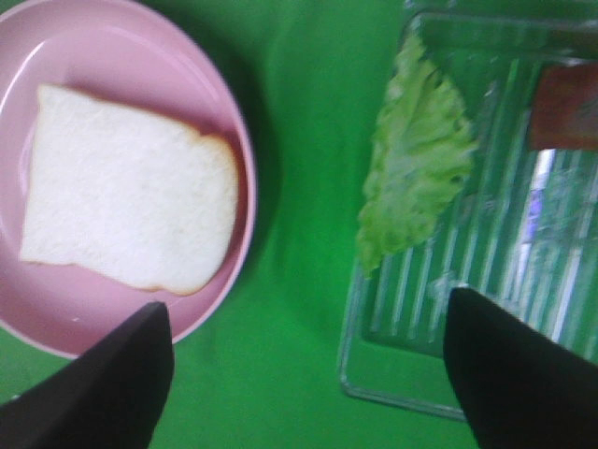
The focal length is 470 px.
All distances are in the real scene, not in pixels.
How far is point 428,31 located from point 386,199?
3.61 inches

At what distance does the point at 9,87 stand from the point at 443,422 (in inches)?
13.12

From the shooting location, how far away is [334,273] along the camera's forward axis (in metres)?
0.28

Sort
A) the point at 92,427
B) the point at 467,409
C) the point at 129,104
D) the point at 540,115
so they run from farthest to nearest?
the point at 129,104
the point at 540,115
the point at 467,409
the point at 92,427

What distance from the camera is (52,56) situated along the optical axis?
0.920ft

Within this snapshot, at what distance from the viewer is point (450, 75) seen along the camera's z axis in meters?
0.25

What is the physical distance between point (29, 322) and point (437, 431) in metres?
0.26

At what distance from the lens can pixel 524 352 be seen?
3.46 inches

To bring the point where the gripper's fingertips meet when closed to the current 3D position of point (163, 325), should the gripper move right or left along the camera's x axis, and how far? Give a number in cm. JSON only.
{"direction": "left", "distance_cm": 3.1}

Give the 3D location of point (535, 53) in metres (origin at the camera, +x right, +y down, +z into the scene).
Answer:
(0.122, -0.080, 0.244)

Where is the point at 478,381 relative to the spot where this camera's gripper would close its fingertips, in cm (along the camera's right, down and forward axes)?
(3.6, 0.4, -2.4)

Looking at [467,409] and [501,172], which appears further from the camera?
[501,172]

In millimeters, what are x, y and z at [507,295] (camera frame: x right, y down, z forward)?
(118, 49, 267)

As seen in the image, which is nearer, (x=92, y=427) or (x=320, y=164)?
(x=92, y=427)

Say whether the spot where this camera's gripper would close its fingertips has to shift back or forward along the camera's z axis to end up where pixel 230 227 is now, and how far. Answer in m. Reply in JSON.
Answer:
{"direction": "forward", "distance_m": 0.139}

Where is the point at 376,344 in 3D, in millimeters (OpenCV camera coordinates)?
(47, 83, 286)

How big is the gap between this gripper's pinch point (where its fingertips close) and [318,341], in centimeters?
18.0

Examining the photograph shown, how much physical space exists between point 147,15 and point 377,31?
0.401ft

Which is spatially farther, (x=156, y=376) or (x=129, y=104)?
(x=129, y=104)

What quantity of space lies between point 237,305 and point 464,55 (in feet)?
0.64

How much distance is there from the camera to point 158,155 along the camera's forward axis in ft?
0.84

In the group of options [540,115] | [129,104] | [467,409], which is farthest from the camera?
[129,104]

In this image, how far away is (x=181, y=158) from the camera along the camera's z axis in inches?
10.10

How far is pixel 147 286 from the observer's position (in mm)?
274

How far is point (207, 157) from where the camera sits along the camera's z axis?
25.6cm

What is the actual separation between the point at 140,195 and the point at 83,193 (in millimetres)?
34

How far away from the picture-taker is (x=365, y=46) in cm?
25.6
